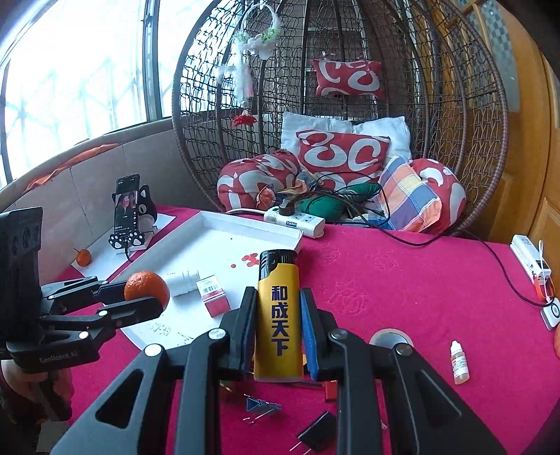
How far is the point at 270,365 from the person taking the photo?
0.296ft

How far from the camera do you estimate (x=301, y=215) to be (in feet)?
1.508

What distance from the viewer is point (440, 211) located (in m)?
0.352

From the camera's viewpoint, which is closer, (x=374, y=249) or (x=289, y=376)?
(x=289, y=376)

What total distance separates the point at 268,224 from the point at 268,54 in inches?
23.26

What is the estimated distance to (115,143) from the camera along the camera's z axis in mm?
490

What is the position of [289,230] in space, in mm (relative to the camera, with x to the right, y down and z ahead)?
(22, -9, 399)

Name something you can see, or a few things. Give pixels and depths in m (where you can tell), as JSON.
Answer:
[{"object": "phone stand", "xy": [146, 203], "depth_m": 0.464}, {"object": "black plug", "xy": [317, 436]}, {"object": "power strip", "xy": [294, 218], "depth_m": 0.444}, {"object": "dropper bottle", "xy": [459, 362]}, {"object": "tray", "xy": [217, 227], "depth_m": 0.478}, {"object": "yellow lighter", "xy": [278, 317], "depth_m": 0.104}]

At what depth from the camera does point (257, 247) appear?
416 mm

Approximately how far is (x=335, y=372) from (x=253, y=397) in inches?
7.19

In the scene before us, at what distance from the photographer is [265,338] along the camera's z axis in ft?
0.320

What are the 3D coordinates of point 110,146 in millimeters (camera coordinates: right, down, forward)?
(-505, -271, 460)

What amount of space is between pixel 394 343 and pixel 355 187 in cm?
57.9

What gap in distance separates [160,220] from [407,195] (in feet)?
2.168

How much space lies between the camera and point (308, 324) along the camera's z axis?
8.8 cm

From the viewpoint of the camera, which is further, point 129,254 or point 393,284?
point 129,254

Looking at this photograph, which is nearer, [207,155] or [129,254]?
[129,254]

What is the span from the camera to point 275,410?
6.57 inches
